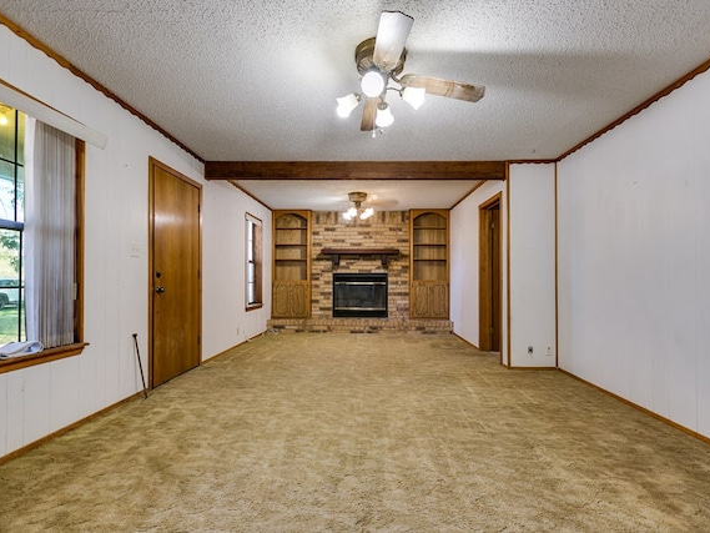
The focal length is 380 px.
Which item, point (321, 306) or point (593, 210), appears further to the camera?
point (321, 306)

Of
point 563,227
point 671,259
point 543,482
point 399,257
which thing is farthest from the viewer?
point 399,257

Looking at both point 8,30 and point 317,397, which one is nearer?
point 8,30

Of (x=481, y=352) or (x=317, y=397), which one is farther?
(x=481, y=352)

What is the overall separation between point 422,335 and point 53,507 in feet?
19.8

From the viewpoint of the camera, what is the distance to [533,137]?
3.79 metres

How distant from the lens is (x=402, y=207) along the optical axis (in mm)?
7526

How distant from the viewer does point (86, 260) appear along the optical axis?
273 centimetres

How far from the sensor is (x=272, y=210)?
7851mm

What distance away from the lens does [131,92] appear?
2.93 meters

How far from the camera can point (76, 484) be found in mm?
1876

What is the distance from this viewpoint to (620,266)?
3285mm

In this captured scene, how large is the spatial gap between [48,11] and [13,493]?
2.44 meters

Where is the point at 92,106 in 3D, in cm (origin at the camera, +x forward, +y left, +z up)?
(279, 192, 117)

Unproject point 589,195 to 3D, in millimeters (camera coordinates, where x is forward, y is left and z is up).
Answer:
(3783, -2337, 708)

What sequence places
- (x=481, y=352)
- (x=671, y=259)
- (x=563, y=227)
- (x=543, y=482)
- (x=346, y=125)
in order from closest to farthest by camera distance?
(x=543, y=482)
(x=671, y=259)
(x=346, y=125)
(x=563, y=227)
(x=481, y=352)

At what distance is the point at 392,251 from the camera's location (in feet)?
25.0

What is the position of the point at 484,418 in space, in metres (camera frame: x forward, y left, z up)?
(2.80, -0.96, -1.12)

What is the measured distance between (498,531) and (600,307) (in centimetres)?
279

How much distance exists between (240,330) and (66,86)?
13.4 ft

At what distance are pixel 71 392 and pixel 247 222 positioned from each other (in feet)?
14.0

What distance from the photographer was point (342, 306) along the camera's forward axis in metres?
7.85

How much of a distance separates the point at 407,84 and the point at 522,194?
2.75m
